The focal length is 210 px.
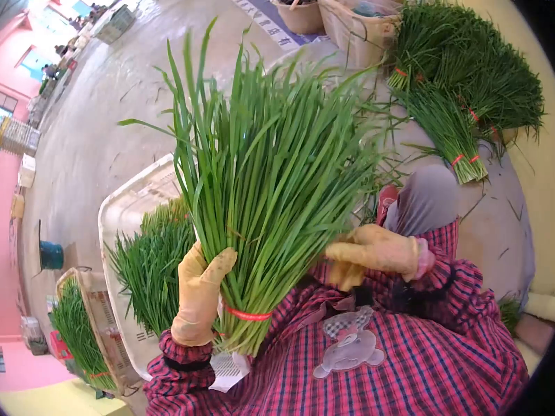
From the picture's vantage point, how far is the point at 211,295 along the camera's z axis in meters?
0.23

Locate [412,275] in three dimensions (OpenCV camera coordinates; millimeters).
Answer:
(184, 90, 235)

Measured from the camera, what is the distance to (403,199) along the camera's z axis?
364 millimetres

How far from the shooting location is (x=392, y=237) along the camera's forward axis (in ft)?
0.82

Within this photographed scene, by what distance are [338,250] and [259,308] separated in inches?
5.01

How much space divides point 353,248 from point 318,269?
0.632 ft

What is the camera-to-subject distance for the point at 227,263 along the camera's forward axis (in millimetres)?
242

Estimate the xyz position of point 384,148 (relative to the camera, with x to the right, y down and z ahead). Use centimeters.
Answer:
(42.6, -22.9, 74.0)

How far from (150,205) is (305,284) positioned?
699mm

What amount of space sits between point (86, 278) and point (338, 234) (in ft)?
3.50

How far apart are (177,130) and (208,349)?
0.976ft

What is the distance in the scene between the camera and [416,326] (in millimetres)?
193

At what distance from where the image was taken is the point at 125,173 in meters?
1.08

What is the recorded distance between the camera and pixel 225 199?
25.2cm

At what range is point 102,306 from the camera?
2.275ft

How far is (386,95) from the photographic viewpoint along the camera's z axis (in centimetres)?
75.9

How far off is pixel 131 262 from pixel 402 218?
845 millimetres

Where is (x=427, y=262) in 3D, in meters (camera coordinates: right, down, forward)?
(0.200, 0.071, 0.224)
